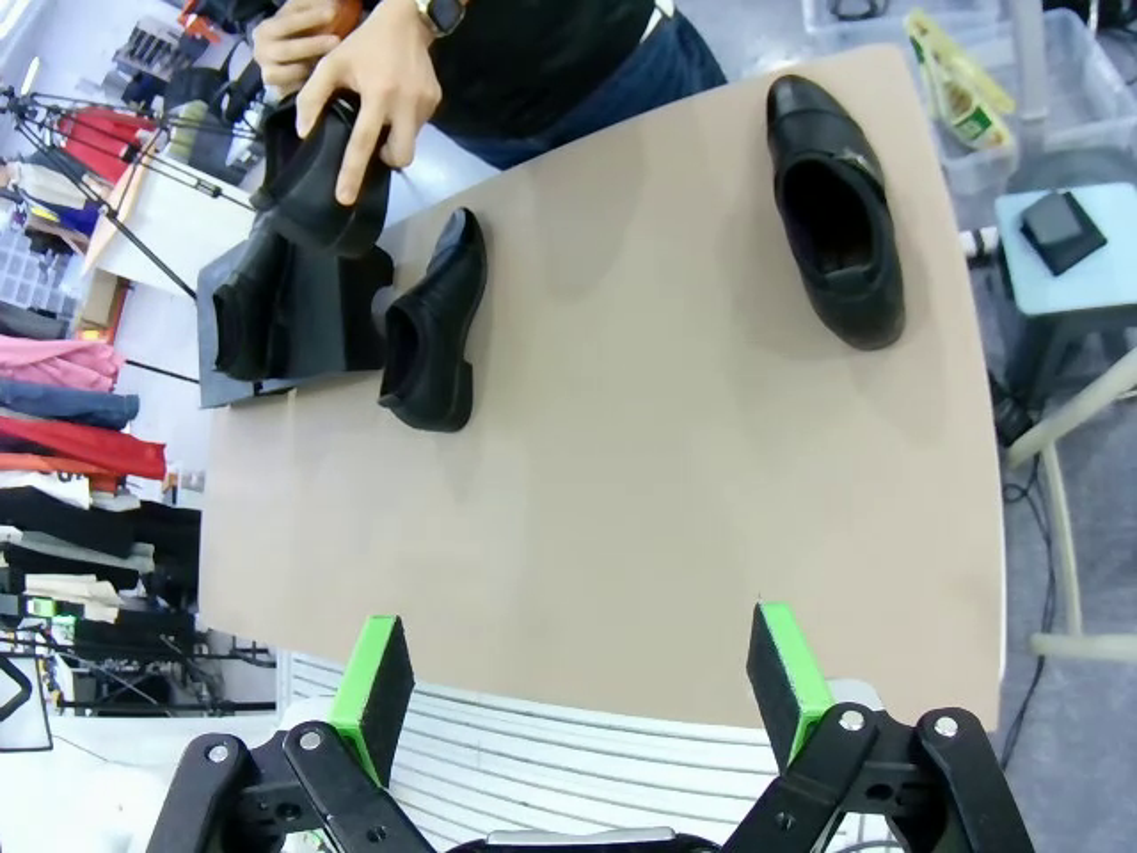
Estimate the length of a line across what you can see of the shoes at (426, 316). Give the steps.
Actual span: about 9.2 cm
Endpoints: (386, 312), (471, 322)
Span in pixels = sqrt((471 - 386)^2 + (322 - 312)^2) = 86 px
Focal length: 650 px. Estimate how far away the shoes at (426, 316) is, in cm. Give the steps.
Distance = focal length * actual span / span in pixels = 650 * 9.2 / 86 = 69.5 cm
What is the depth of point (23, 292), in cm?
431.5
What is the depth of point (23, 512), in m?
1.415
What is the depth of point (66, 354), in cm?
167.7
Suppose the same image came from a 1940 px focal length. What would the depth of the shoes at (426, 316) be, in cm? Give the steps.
Distance = focal length * actual span / span in pixels = 1940 * 9.2 / 86 = 207.5 cm
